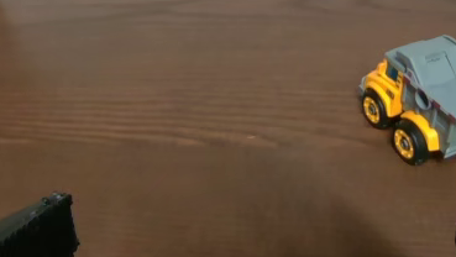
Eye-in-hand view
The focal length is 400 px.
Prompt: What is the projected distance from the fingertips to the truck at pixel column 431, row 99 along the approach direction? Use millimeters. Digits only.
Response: 161

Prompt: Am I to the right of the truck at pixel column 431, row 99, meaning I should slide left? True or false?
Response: False

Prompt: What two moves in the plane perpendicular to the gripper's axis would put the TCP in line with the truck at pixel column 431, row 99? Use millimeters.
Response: right: 115 / down: 60

